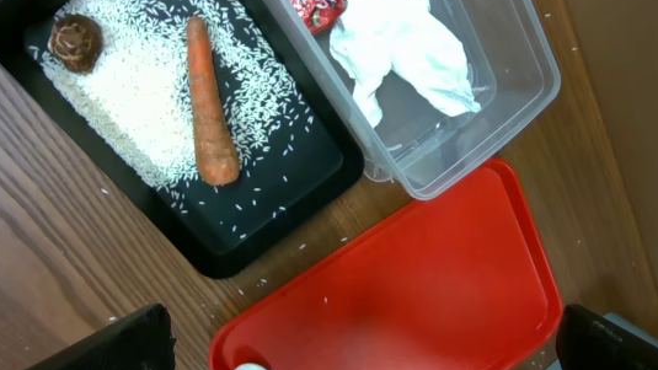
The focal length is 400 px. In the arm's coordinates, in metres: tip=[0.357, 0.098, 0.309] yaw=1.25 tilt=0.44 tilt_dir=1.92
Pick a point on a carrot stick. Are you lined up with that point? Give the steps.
Carrot stick: at (217, 162)
Spot straight below the gripper: (255, 160)
Gap right in the image ≈ -0.035 m
Gap up in the image ≈ 0.003 m
Image right, in the arm's axes = (cos(yaw), sin(yaw)) = (cos(1.25), sin(1.25)) = (0.315, 0.949)
Image up, in the arm's axes = (-sin(yaw), cos(yaw)) = (-0.949, 0.315)
Move = gap right * image right + gap up * image up = -0.035 * (0.315, 0.949) + 0.003 * (-0.949, 0.315) = (-0.014, -0.032) m
Goal = tip + move = (0.357, 0.098) + (-0.014, -0.032) = (0.343, 0.066) m
Length of the move = sqrt((-0.014)^2 + (-0.032)^2) = 0.035 m
Lined up (within 0.02 m)? 0.035 >= 0.02, so no
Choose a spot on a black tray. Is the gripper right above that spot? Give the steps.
Black tray: at (324, 166)
Spot straight below the gripper: (255, 160)
Gap right in the image ≈ 0.070 m
Gap up in the image ≈ -0.010 m
Image right, in the arm's axes = (cos(yaw), sin(yaw)) = (cos(1.25), sin(1.25)) = (0.315, 0.949)
Image up, in the arm's axes = (-sin(yaw), cos(yaw)) = (-0.949, 0.315)
Move = gap right * image right + gap up * image up = 0.070 * (0.315, 0.949) + (-0.010) * (-0.949, 0.315) = (0.032, 0.063) m
Goal = tip + move = (0.357, 0.098) + (0.032, 0.063) = (0.389, 0.161) m
Length of the move = sqrt(0.032^2 + 0.063^2) = 0.071 m
Lined up (within 0.02 m)? 0.071 >= 0.02, so no
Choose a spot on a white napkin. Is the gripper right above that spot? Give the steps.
White napkin: at (389, 36)
Spot straight below the gripper: (255, 160)
Gap right in the image ≈ 0.123 m
Gap up in the image ≈ 0.118 m
Image right, in the arm's axes = (cos(yaw), sin(yaw)) = (cos(1.25), sin(1.25)) = (0.315, 0.949)
Image up, in the arm's axes = (-sin(yaw), cos(yaw)) = (-0.949, 0.315)
Move = gap right * image right + gap up * image up = 0.123 * (0.315, 0.949) + 0.118 * (-0.949, 0.315) = (-0.073, 0.154) m
Goal = tip + move = (0.357, 0.098) + (-0.073, 0.154) = (0.284, 0.252) m
Length of the move = sqrt((-0.073)^2 + 0.154^2) = 0.170 m
Lined up (within 0.02 m)? 0.170 >= 0.02, so no
